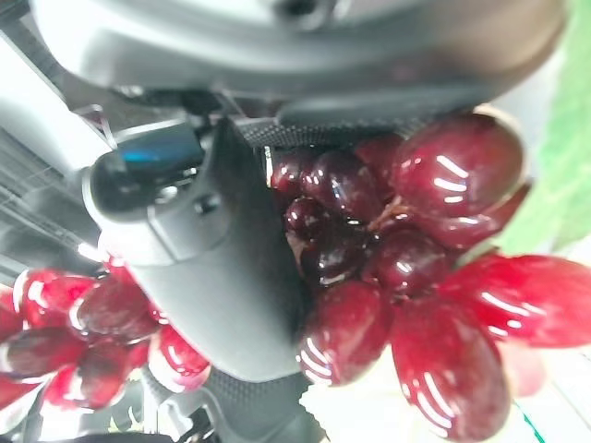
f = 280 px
The surface at [378, 65] and the surface at [565, 318]: distance?
2.6 in
What's the spatial distance between the surface at [443, 173] and the surface at [572, 295]?
1.5 in
Give me the depth of the surface at [565, 318].
2.4 in
